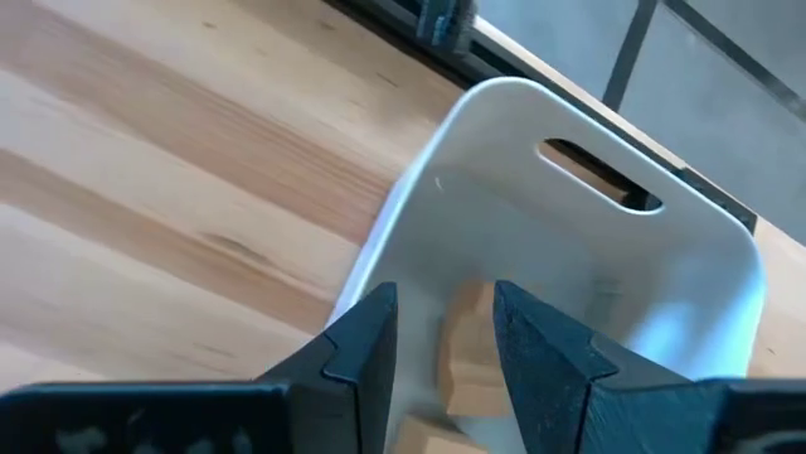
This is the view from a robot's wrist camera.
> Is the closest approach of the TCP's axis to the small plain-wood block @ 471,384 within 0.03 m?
no
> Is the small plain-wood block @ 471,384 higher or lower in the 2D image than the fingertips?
lower
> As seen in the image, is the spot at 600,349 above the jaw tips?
no
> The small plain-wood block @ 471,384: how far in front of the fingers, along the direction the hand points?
3.8 cm
